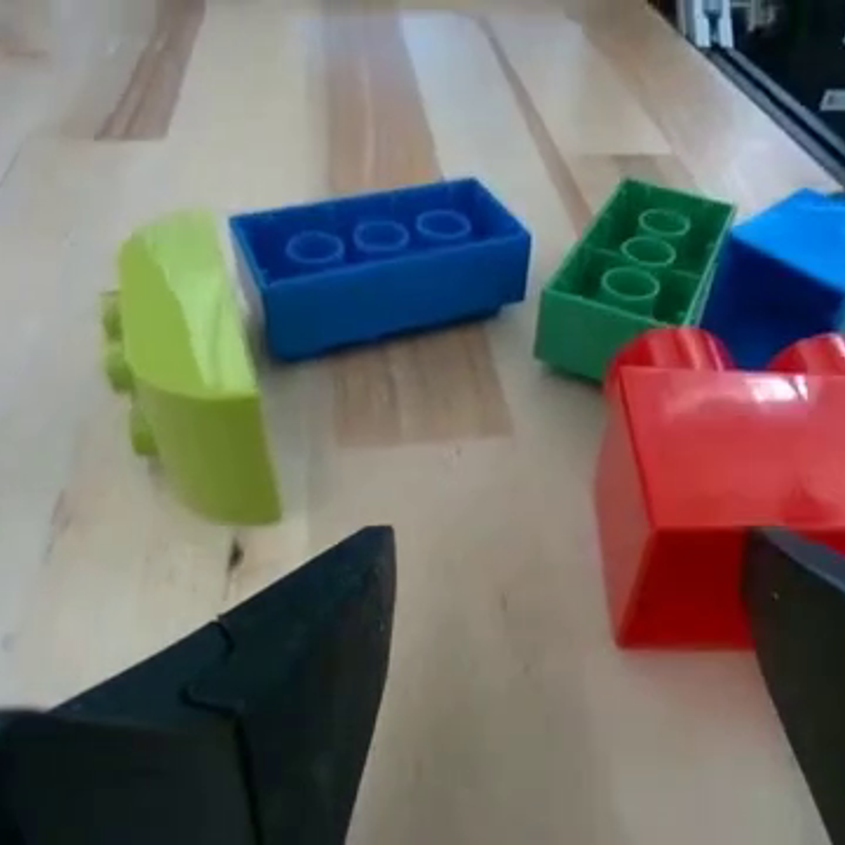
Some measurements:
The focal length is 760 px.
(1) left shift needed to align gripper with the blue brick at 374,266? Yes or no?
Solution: yes
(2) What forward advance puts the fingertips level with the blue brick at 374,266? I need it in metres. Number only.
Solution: 0.072
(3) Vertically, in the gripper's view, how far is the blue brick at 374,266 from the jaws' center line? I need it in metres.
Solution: 0.032 up
